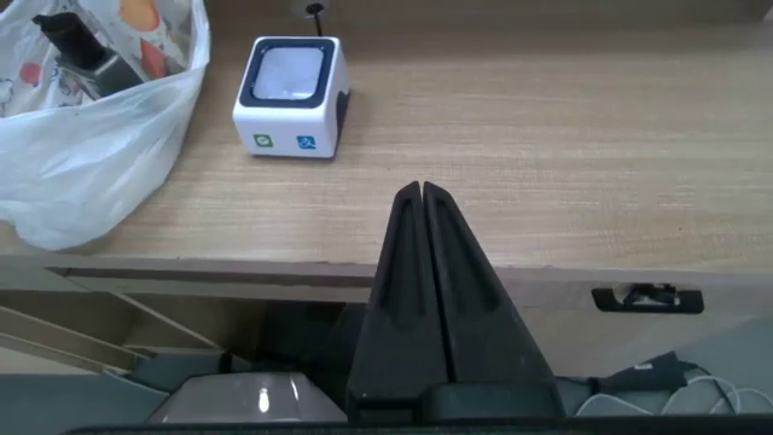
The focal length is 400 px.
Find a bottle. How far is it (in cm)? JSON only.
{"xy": [103, 73], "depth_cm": 37.2}
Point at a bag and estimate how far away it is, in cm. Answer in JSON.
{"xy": [89, 152], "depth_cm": 35.1}
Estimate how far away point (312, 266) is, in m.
0.34
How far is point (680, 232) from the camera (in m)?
0.35
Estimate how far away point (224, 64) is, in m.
0.50
